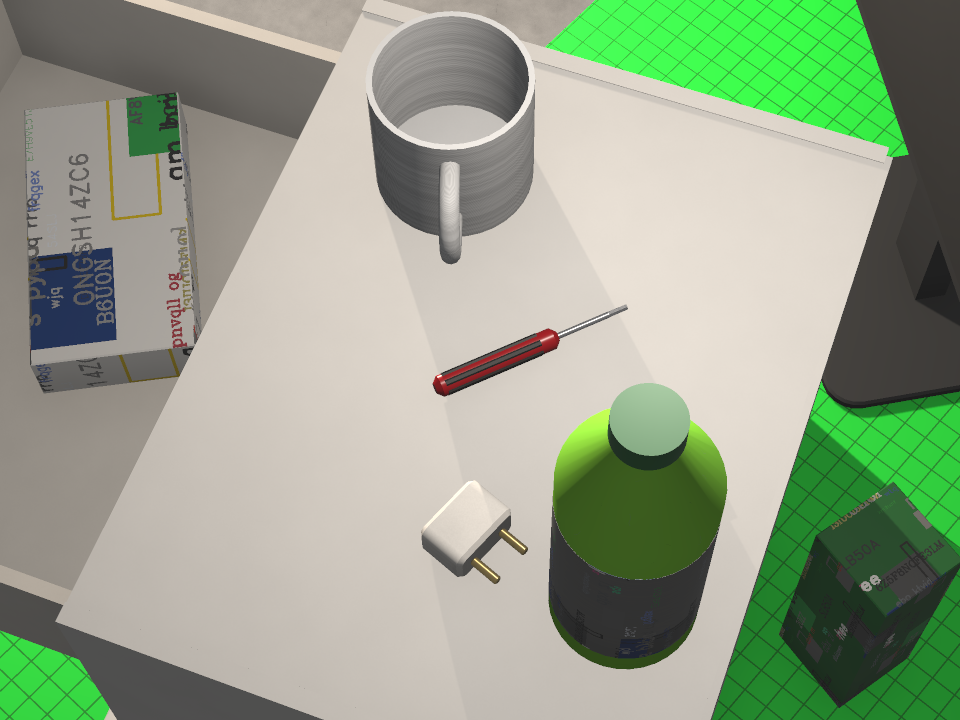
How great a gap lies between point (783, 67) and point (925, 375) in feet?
1.048

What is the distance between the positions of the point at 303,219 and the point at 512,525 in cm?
19.9

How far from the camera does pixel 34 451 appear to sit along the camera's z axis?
1036 mm

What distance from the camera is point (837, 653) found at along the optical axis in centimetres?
130.8

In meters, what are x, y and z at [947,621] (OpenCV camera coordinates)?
(0.348, 0.194, 1.397)

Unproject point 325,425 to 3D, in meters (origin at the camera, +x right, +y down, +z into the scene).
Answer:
(-0.074, 0.031, 0.903)

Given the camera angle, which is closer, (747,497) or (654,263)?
(747,497)

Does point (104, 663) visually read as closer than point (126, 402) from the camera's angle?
Yes

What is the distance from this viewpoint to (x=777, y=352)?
918 mm

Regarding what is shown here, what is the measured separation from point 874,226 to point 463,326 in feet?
2.326

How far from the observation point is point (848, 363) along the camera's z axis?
1487 mm

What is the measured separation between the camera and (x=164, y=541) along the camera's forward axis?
2.875ft

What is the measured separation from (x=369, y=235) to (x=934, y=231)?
631 mm

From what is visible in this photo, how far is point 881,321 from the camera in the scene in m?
1.504

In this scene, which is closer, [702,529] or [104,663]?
[702,529]

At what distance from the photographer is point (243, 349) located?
923 mm

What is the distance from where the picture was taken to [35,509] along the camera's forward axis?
1020 mm
